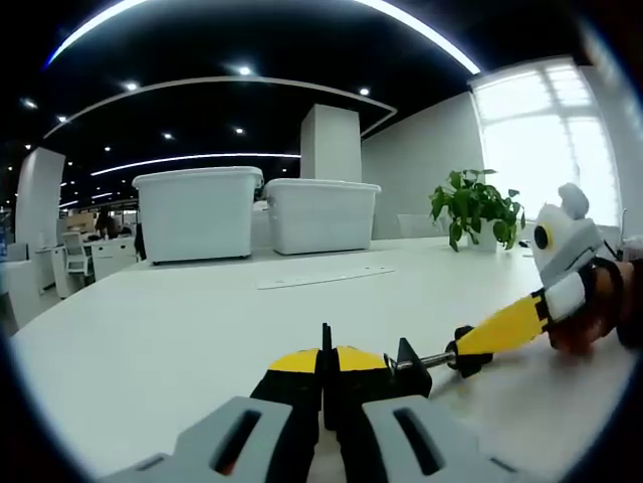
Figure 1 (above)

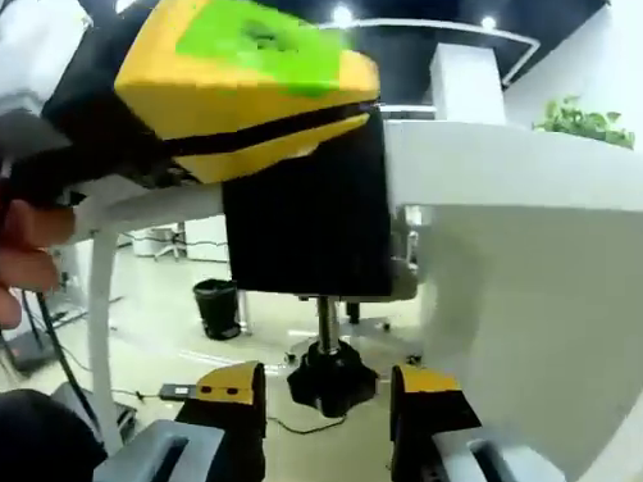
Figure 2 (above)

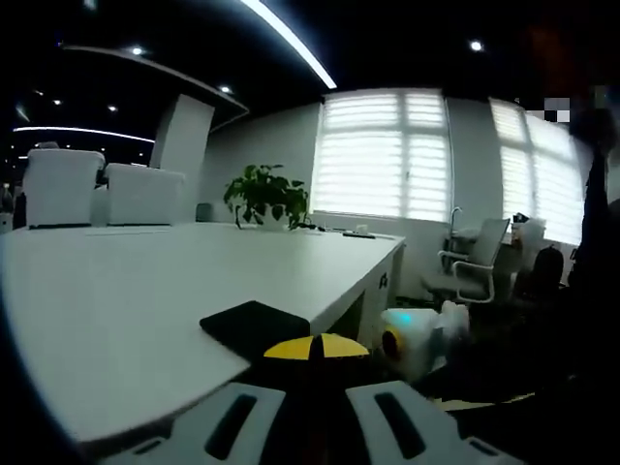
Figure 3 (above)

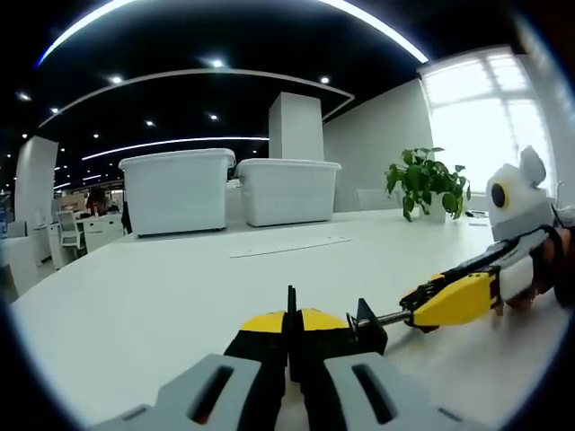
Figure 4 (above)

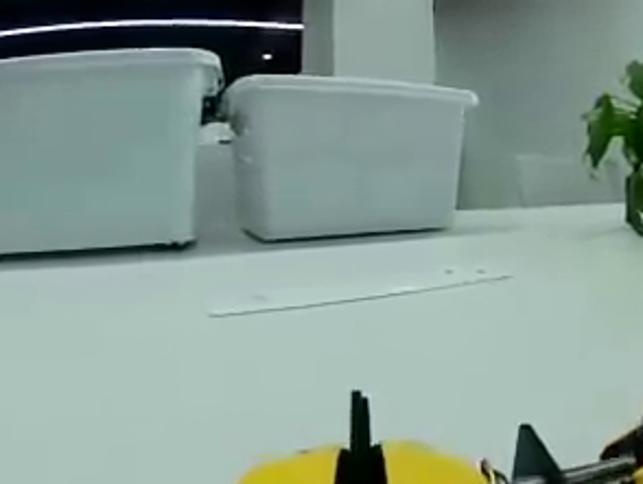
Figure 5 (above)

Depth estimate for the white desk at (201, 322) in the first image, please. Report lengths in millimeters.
204

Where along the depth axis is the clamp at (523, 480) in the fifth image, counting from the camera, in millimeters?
103

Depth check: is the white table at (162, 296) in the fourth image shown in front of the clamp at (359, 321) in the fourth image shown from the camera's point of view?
no

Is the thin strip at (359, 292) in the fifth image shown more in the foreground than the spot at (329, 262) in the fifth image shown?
yes

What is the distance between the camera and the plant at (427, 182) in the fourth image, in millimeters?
592

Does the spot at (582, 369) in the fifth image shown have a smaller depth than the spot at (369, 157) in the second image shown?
no

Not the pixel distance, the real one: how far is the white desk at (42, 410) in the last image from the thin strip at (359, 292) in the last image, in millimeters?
284

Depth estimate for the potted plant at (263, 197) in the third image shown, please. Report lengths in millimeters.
910

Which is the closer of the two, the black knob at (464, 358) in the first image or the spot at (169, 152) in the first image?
black knob at (464, 358) in the first image

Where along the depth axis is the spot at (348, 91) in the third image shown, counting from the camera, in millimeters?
2394

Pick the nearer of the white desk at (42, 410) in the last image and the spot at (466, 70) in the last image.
white desk at (42, 410) in the last image

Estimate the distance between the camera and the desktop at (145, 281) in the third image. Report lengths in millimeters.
141

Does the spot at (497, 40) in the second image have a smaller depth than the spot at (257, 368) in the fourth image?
no

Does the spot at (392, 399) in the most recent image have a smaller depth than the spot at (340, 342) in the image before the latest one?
no

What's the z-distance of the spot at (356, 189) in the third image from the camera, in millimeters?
2447

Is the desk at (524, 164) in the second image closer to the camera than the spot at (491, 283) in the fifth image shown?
yes

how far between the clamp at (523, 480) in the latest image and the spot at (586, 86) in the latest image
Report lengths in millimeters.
3103

